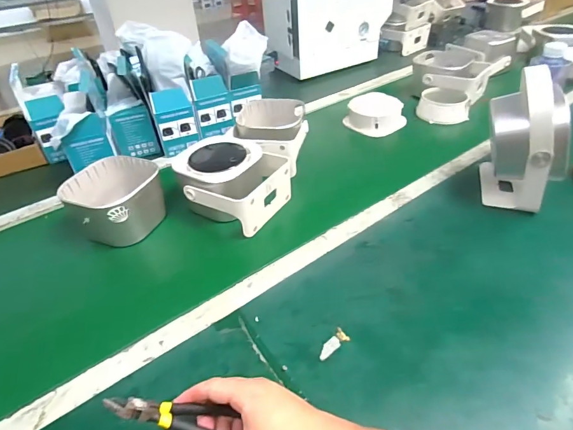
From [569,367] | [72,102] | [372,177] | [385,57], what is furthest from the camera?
[385,57]

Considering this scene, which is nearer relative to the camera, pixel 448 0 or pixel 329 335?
pixel 329 335

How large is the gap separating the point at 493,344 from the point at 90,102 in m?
0.81

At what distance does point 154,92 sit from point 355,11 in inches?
28.56

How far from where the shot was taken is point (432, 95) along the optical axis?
0.96 meters

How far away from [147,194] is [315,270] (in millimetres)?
325

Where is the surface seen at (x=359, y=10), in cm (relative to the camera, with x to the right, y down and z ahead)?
(23.6, -65.9, 116.2)

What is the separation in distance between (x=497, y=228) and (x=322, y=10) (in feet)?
2.71

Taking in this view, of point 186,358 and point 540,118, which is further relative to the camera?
point 540,118

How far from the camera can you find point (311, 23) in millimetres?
1094

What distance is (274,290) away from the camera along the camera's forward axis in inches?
22.07

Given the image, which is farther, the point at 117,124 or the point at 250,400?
the point at 117,124

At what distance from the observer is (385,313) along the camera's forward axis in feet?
1.72

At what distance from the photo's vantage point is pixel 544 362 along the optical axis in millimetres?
459

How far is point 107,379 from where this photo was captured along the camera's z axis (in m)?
0.47

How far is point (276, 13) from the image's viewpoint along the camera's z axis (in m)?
1.11

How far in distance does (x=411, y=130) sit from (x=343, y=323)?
2.171ft

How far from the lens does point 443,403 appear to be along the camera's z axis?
43.2 cm

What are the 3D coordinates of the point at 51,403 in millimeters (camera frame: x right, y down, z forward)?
(-276, 221, 460)

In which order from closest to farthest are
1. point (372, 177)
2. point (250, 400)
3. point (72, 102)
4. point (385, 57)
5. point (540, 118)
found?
point (250, 400) → point (540, 118) → point (72, 102) → point (372, 177) → point (385, 57)

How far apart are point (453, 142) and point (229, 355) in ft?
2.61

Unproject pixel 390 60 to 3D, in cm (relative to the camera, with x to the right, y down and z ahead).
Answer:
(39.0, -58.2, 136.4)

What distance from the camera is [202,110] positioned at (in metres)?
0.89
